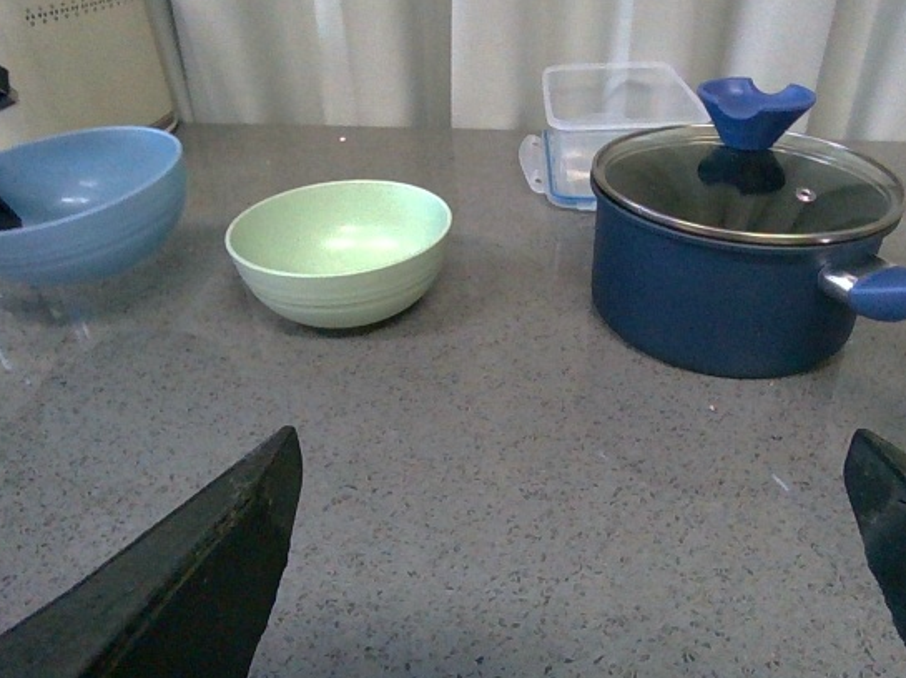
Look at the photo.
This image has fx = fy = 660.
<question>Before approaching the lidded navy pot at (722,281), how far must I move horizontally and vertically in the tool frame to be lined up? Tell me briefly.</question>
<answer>Move 9.8 cm to the right and 8.7 cm down.</answer>
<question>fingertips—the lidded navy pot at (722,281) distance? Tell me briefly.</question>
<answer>Approximately 24.8 cm.</answer>
